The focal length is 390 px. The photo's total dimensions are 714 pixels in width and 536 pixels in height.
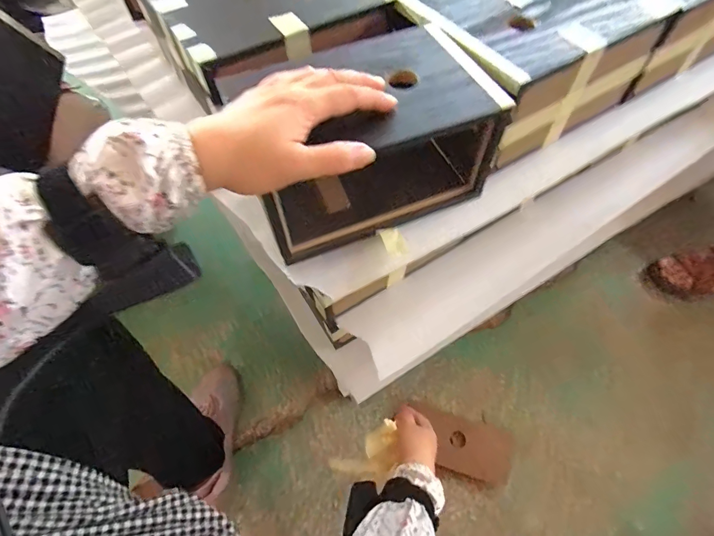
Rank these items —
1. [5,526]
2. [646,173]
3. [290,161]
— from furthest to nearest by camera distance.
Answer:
1. [646,173]
2. [5,526]
3. [290,161]

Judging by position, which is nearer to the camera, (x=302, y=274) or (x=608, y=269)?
(x=302, y=274)

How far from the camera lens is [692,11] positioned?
391mm

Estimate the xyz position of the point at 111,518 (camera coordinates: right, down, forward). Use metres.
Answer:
(-0.233, 0.238, 0.369)

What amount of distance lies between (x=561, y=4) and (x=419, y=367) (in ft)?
2.083

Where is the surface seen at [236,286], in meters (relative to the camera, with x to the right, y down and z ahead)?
(-0.258, 0.040, 0.829)

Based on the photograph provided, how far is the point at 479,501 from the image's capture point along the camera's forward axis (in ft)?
2.252

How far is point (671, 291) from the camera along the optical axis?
2.872 ft

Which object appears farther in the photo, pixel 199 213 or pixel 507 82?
pixel 199 213

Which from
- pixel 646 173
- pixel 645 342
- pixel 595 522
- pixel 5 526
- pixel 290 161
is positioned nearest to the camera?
pixel 290 161

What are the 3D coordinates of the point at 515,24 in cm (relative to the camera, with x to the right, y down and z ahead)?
(15.2, -23.4, 37.4)

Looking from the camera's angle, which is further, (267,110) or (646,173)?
(646,173)

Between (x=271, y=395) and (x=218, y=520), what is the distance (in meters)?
0.379

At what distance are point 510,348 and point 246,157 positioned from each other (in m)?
0.764

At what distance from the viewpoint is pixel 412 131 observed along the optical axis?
11.90 inches

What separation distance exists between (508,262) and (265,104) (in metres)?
0.359

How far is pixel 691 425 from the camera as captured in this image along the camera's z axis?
2.428ft

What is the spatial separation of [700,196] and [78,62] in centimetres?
146.3

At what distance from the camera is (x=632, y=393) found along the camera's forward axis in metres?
0.784

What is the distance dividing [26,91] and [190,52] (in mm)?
429

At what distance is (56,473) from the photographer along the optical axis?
1.163 feet

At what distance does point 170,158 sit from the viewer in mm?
232

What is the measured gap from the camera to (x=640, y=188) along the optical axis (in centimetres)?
55.5
